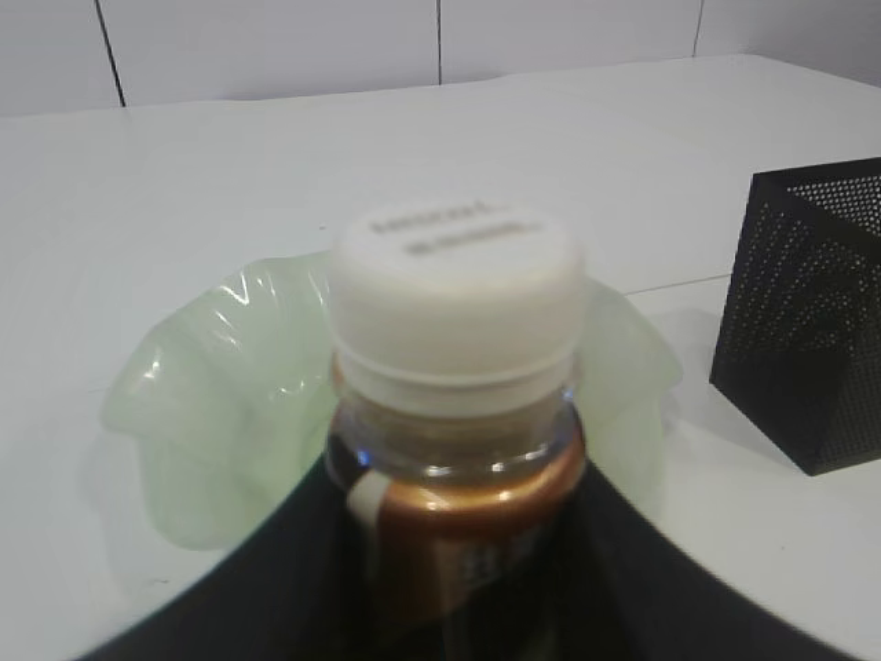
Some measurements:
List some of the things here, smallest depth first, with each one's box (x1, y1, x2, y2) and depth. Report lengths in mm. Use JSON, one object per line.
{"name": "black mesh container", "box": [710, 158, 881, 475], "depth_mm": 283}
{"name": "pale green bowl", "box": [102, 253, 681, 549], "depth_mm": 298}

